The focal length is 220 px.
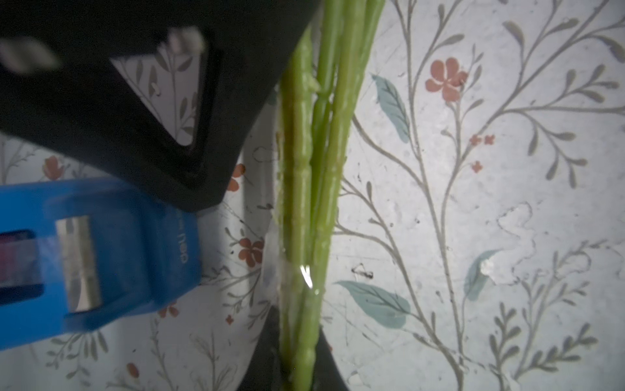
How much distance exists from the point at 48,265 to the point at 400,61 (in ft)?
0.463

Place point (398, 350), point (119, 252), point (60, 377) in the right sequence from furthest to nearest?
point (60, 377)
point (398, 350)
point (119, 252)

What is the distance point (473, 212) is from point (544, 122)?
0.041 meters

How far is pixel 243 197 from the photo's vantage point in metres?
0.101

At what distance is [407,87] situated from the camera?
89mm

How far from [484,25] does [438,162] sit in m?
0.052

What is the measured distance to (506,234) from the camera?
8.8 cm

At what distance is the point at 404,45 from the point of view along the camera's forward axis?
8.8 centimetres

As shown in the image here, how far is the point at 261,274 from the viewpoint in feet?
0.336

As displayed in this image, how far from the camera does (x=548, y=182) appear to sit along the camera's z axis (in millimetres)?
85

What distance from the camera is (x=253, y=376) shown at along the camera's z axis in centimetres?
5.9

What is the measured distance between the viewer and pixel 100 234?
0.070 meters

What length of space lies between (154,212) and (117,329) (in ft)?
0.267

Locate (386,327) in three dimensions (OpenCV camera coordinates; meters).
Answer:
(0.039, 0.055, 0.096)

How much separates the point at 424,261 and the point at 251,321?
3.25 inches

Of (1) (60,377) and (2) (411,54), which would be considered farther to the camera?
(1) (60,377)

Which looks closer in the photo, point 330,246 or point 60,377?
point 330,246

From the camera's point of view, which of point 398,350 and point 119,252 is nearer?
point 119,252

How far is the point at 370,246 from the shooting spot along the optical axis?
9.5 centimetres

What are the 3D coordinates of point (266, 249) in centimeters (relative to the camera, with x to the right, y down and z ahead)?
(-1.4, 2.4, 10.1)

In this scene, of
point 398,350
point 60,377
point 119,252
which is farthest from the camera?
point 60,377

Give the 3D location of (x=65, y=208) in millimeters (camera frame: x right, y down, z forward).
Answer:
(-69, 4, 65)
